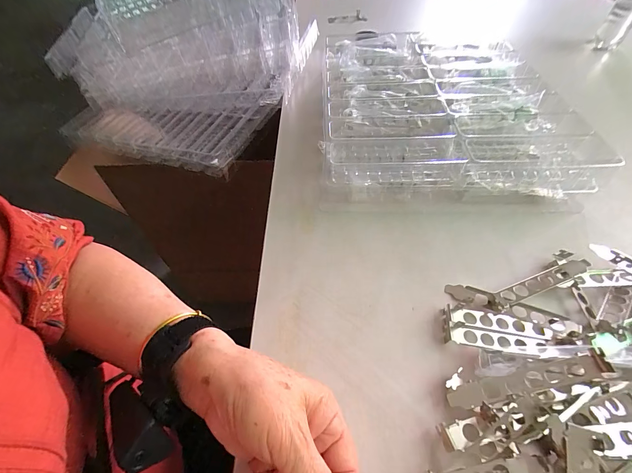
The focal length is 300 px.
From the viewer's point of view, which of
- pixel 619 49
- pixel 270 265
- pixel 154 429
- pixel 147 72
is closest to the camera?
pixel 154 429

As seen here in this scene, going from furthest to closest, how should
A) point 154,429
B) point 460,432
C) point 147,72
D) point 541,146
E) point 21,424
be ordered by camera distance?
point 147,72
point 541,146
point 460,432
point 154,429
point 21,424

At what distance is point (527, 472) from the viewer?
0.218 m

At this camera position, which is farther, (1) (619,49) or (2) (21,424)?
(1) (619,49)

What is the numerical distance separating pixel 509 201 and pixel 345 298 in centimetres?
26.0

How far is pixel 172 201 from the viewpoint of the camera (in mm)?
687

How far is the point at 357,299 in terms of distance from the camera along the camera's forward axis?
323mm

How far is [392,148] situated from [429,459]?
1.131ft

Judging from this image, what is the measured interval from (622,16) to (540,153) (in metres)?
0.488

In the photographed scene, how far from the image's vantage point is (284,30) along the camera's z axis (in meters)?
0.628

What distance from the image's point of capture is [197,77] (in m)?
0.601

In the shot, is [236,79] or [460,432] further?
[236,79]

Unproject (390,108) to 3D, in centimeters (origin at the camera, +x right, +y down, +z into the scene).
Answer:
(11.5, -19.9, 47.2)

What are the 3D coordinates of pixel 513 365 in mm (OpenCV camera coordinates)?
(166, 109, 254)

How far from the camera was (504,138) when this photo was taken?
407mm

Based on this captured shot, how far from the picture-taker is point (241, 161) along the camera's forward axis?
606 millimetres

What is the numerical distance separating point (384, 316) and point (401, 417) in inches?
3.63

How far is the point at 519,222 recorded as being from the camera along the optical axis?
1.258 feet

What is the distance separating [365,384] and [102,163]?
67.3 centimetres

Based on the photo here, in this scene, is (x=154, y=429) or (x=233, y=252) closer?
(x=154, y=429)

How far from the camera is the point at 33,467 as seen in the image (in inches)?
6.07

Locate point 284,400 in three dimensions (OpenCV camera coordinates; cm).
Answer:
(-2.0, 10.8, 19.5)

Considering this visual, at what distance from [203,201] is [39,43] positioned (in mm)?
364
